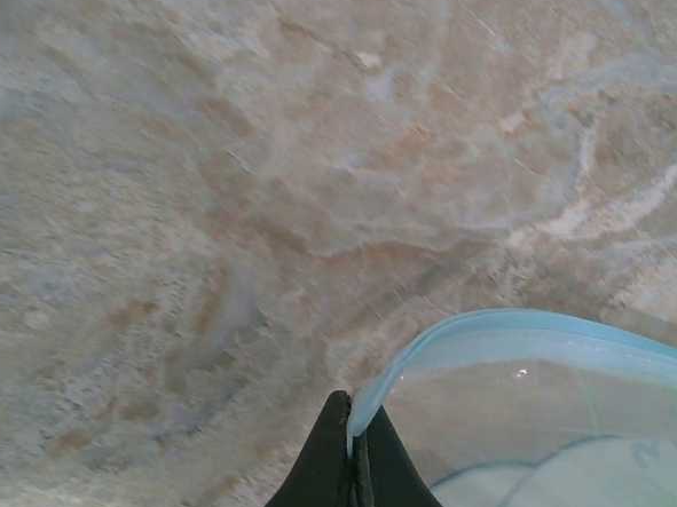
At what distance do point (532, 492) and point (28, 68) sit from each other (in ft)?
0.619

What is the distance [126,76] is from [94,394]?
0.088m

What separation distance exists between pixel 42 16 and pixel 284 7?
0.069 meters

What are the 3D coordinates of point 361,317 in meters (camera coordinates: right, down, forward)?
(0.007, 0.019, 0.132)

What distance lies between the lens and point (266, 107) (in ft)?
0.448

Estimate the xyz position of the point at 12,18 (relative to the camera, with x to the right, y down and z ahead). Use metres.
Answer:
(-0.090, -0.065, 0.125)

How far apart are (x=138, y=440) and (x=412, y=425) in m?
0.074

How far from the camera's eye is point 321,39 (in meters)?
0.144

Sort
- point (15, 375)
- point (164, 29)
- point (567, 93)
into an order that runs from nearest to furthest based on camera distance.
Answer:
point (15, 375), point (164, 29), point (567, 93)

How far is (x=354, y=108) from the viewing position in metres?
0.143

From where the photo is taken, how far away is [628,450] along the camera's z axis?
0.461 ft

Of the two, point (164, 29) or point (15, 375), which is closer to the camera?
point (15, 375)

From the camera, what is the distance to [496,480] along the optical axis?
131 mm

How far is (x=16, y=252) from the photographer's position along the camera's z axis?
0.115 meters

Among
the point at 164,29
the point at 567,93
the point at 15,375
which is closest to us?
the point at 15,375

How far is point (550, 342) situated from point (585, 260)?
33 millimetres

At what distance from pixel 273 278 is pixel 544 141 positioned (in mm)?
106

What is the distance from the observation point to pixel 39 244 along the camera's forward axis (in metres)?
0.117

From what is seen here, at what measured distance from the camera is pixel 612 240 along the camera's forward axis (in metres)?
0.156

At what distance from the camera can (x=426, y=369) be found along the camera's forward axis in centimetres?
13.3

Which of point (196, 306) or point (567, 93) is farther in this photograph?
point (567, 93)

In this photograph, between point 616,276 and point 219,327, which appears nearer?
point 219,327

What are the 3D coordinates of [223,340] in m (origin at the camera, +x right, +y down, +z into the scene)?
(-0.031, 0.024, 0.122)
